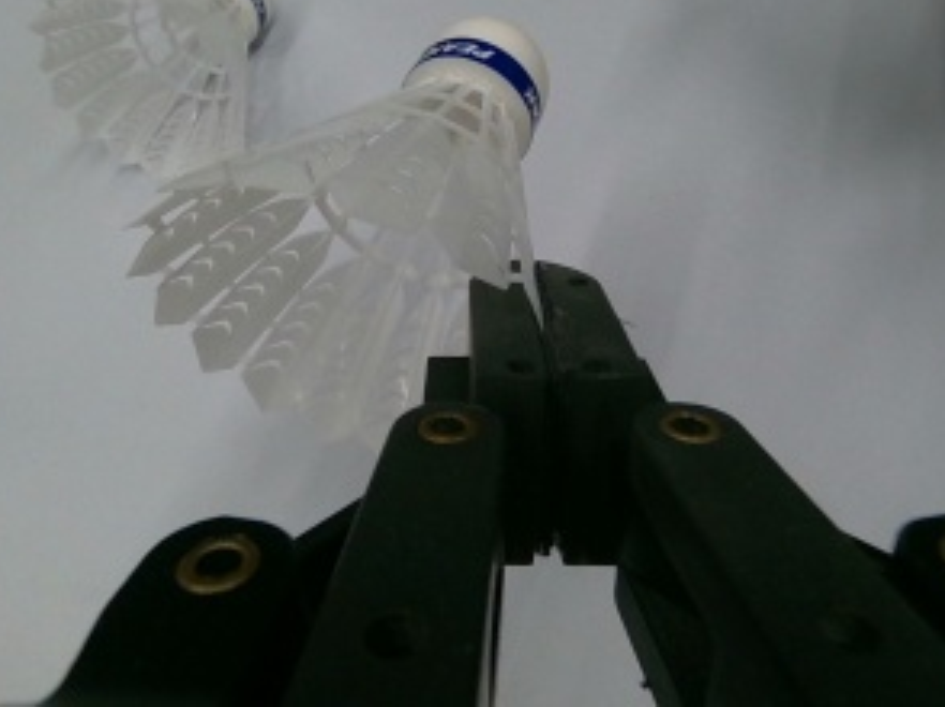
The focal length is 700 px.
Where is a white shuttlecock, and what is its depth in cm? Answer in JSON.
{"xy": [149, 43], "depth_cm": 23.3}
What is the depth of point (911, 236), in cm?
19.3
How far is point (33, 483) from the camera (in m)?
0.184
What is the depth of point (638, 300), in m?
0.192
